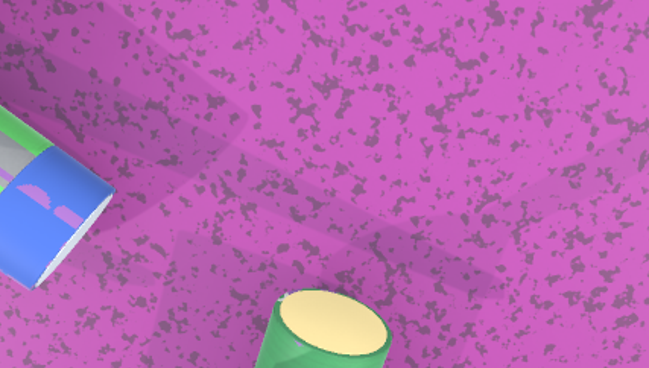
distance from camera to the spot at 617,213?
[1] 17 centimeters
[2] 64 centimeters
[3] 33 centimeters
[1] 17 centimeters

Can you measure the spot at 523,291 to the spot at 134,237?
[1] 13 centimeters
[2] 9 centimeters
[2] 9 centimeters

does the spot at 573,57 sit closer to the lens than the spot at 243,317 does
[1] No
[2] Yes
[2] Yes

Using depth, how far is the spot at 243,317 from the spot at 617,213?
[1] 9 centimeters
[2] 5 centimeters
[1] 9 centimeters

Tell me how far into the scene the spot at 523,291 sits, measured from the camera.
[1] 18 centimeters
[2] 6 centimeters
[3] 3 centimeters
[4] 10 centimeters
[1] 18 centimeters

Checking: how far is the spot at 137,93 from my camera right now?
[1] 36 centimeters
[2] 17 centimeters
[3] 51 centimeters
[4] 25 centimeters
[2] 17 centimeters

